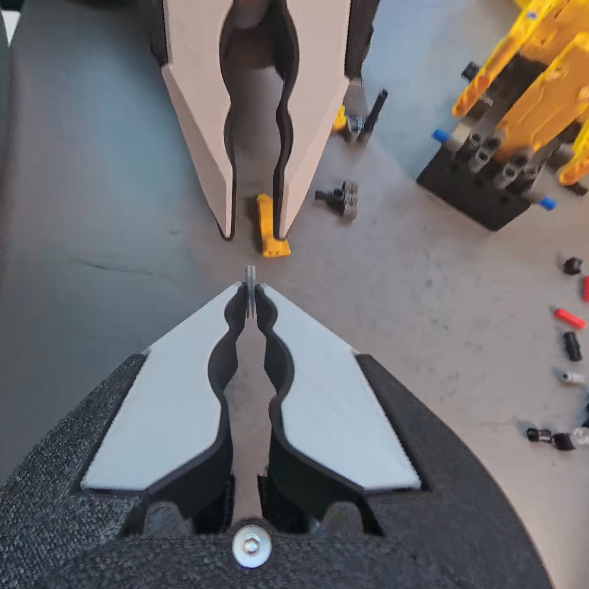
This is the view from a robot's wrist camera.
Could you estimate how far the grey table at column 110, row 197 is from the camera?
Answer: About 18.5 centimetres.
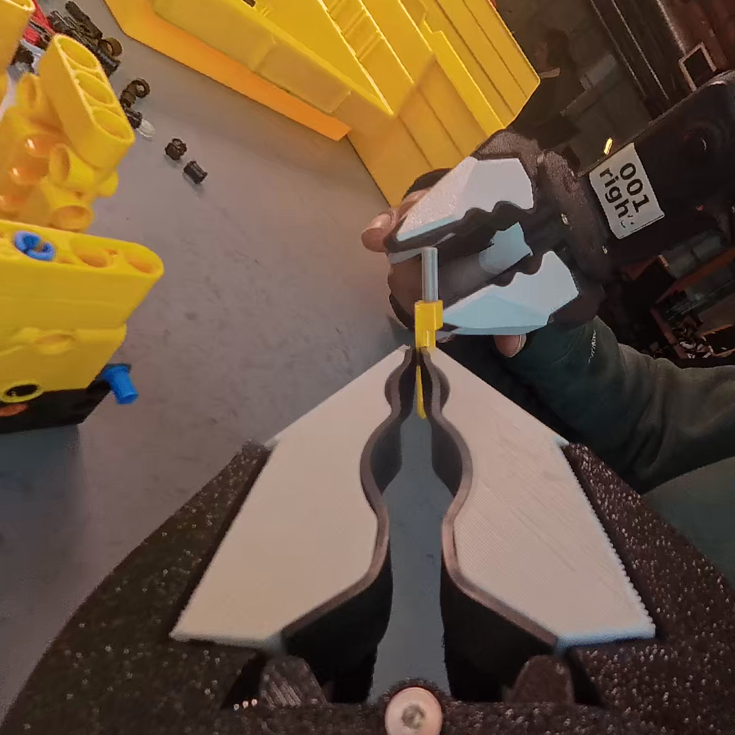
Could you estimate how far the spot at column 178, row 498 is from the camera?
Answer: About 15.5 centimetres.
